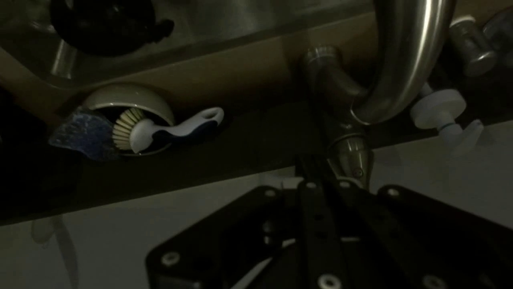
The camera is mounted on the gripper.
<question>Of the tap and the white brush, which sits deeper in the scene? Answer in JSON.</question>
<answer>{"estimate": "white brush"}</answer>
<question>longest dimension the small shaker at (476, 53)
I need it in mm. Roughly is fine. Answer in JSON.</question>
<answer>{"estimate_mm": 79}</answer>
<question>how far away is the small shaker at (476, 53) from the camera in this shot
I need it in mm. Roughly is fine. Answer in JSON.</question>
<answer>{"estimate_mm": 359}</answer>
